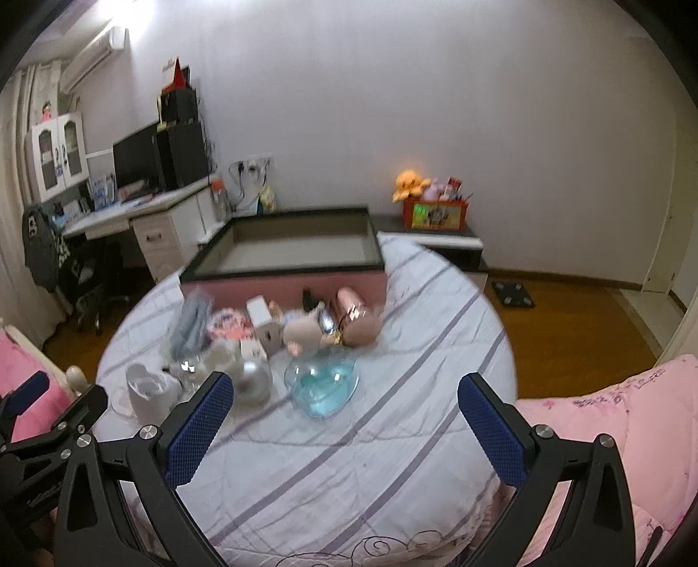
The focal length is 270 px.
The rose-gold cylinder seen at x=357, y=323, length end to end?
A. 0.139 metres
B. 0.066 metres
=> B. 0.066 metres
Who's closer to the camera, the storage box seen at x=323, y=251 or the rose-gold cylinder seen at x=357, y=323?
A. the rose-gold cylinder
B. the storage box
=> A. the rose-gold cylinder
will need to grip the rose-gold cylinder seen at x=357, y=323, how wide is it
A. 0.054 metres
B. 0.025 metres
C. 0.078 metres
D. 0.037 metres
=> D. 0.037 metres
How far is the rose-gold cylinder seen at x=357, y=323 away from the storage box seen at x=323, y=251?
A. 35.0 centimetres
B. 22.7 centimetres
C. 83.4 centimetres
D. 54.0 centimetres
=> B. 22.7 centimetres
